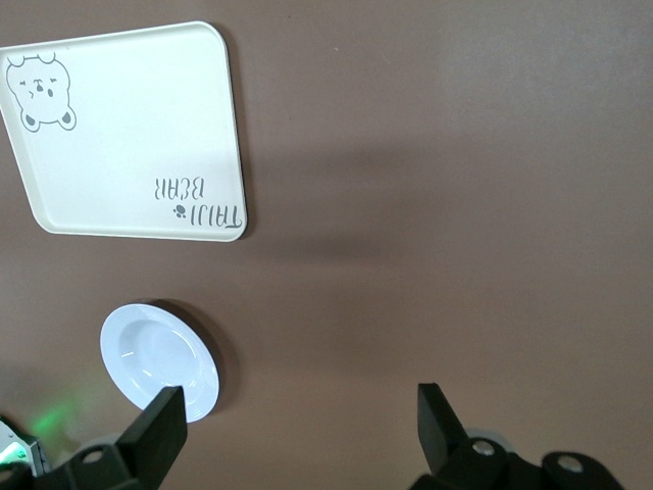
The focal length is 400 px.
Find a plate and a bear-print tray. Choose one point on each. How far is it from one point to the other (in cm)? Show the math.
Plate: at (153, 351), depth ~ 64.3 cm
Bear-print tray: at (120, 121), depth ~ 53.0 cm
Offset across the image ~ 34.1 cm
Depth offset = 64.3 - 53.0 = 11.3 cm
Straight-line distance = sqrt(offset across the image**2 + depth offset**2) = sqrt(34.1**2 + 11.3**2) = 35.9 cm
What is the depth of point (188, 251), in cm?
56.9
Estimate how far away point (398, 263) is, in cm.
48.0
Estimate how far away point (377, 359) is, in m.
0.534
